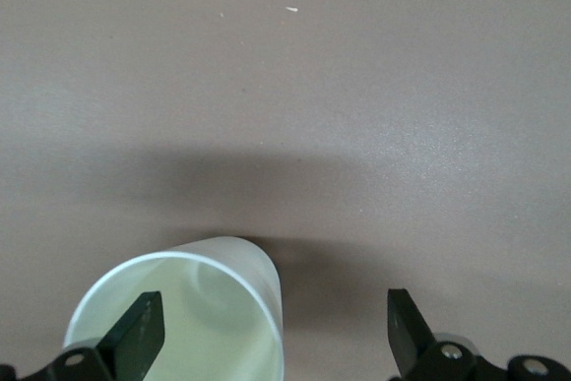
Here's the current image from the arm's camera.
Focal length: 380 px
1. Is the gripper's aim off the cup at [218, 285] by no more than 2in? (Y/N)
Y
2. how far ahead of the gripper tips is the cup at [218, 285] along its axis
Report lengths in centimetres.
4.3cm
